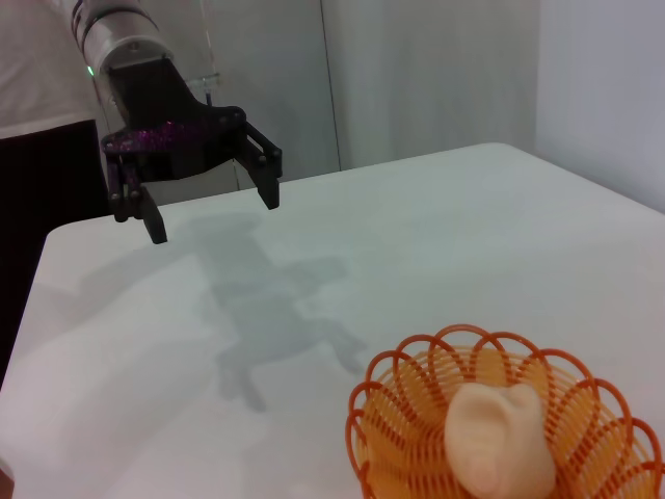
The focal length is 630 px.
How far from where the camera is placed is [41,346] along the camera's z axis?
0.509m

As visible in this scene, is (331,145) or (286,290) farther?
(331,145)

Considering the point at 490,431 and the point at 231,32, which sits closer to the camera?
the point at 490,431

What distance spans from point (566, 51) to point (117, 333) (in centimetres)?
59.5

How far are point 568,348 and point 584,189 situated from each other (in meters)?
0.310

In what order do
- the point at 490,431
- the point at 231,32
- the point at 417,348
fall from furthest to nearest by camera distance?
the point at 231,32, the point at 417,348, the point at 490,431

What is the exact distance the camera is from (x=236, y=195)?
2.567 feet

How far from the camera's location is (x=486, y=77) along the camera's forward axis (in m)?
0.953

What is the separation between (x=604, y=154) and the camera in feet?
2.392

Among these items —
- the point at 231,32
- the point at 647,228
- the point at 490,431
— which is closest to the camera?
the point at 490,431

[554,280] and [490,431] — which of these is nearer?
[490,431]

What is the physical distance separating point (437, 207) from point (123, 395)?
0.393m

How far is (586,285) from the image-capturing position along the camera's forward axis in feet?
1.726

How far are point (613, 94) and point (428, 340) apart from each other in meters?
0.464

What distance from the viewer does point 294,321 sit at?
1.679 feet

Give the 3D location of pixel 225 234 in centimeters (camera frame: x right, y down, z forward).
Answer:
(-12.3, -1.8, 67.9)

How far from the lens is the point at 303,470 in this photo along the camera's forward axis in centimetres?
36.8

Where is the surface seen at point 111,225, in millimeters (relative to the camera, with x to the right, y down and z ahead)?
(-261, -30, 725)

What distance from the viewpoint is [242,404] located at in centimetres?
42.4

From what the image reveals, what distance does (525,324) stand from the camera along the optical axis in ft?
1.578

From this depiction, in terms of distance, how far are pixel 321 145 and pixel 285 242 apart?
1.365 m

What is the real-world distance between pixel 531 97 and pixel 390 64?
53.6cm

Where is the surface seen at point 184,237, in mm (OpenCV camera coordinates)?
(-167, -15, 679)
